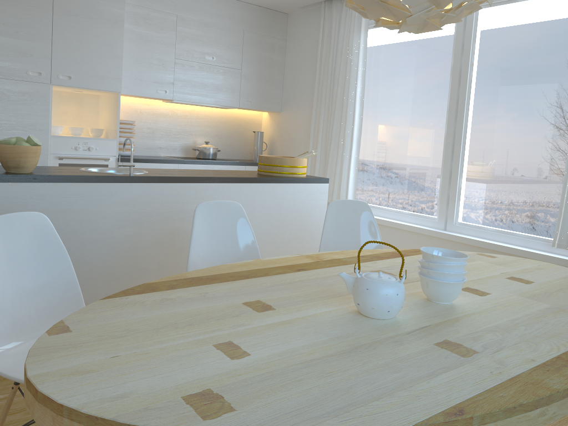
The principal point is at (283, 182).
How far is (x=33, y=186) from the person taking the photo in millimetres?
2477

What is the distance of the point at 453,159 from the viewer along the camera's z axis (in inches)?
162

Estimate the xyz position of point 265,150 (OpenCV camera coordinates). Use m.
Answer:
(-0.22, -0.40, 6.12)

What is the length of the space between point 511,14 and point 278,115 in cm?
287

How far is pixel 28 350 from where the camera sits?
160cm

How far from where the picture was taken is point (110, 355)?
1042 mm

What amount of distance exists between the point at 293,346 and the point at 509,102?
3.29 m

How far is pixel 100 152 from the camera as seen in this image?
4.45m

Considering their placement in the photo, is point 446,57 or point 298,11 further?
point 298,11

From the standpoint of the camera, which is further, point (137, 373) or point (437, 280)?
point (437, 280)

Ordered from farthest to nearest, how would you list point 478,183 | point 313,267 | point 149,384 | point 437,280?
point 478,183, point 313,267, point 437,280, point 149,384

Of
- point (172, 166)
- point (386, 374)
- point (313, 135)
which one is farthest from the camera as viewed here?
point (313, 135)

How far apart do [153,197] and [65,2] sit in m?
2.29

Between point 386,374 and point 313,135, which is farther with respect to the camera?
point 313,135

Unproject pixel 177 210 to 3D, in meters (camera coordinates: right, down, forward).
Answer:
(-0.65, 0.17, 2.98)

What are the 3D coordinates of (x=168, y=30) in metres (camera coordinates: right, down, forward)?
(-1.15, -1.52, 4.91)

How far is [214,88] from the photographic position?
17.4 ft

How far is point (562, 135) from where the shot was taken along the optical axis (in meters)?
3.47

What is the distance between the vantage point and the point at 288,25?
5773mm

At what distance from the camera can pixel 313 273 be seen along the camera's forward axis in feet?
5.93

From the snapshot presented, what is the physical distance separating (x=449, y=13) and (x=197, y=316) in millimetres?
1156

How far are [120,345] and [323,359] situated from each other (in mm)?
451

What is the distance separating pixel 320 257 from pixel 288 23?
14.1 ft
